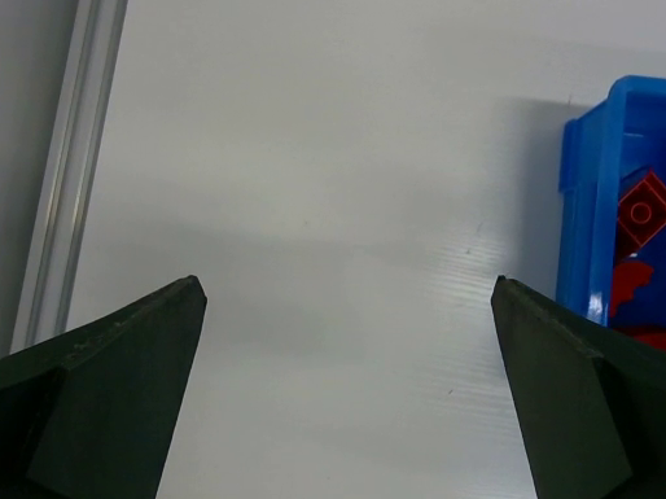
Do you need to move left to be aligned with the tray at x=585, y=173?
no
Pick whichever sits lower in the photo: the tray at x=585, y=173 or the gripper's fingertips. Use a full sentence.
The gripper's fingertips are lower in the photo.
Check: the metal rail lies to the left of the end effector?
yes
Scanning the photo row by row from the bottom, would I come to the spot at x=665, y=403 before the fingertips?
Yes.
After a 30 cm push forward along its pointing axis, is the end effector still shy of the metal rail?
no
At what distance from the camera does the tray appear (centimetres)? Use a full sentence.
From the lens, the tray is about 31.5 cm away.
